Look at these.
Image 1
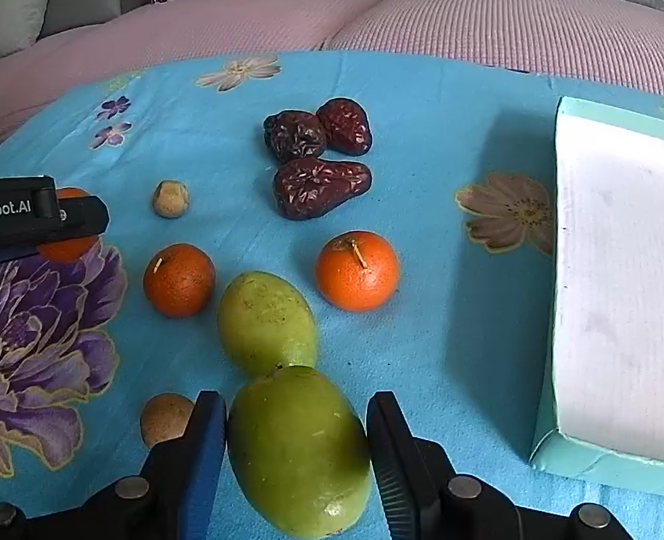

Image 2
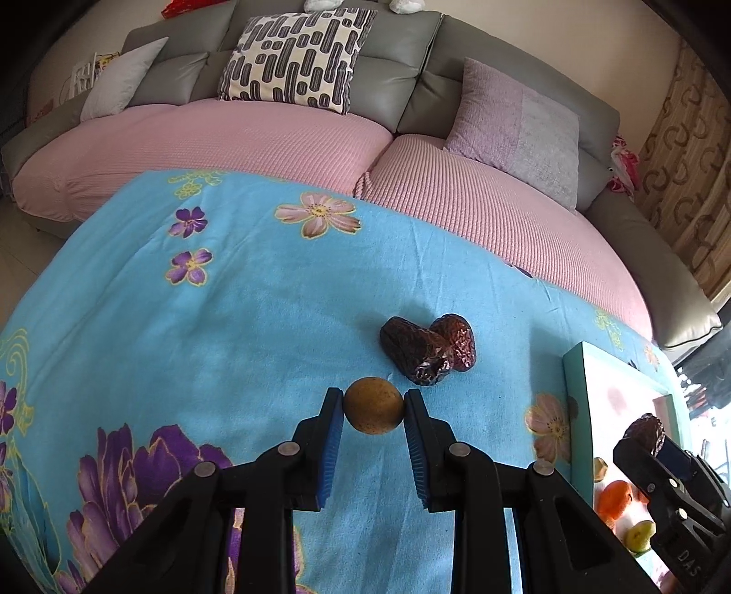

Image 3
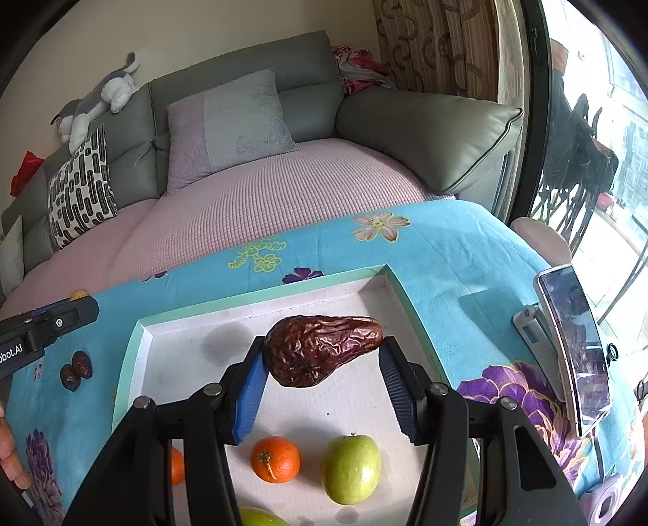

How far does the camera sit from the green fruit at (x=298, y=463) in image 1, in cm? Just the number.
10.2
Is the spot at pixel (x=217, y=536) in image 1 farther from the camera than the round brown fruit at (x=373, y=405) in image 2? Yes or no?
yes
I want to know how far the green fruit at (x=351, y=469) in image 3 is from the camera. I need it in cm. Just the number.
11.2
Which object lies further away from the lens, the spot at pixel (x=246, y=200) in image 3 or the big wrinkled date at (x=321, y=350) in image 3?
spot at pixel (x=246, y=200) in image 3
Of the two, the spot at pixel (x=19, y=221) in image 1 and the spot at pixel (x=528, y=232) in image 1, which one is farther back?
spot at pixel (x=528, y=232) in image 1
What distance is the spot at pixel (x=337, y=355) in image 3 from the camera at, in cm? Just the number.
10.3
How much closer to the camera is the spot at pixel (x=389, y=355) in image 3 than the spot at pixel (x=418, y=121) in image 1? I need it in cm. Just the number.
20.1
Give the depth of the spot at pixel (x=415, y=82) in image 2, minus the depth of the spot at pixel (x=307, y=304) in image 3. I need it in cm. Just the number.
36.9
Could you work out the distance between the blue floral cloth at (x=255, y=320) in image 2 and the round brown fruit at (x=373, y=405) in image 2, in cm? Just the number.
12.0
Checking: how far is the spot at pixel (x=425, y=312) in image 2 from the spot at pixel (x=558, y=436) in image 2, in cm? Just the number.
16.7
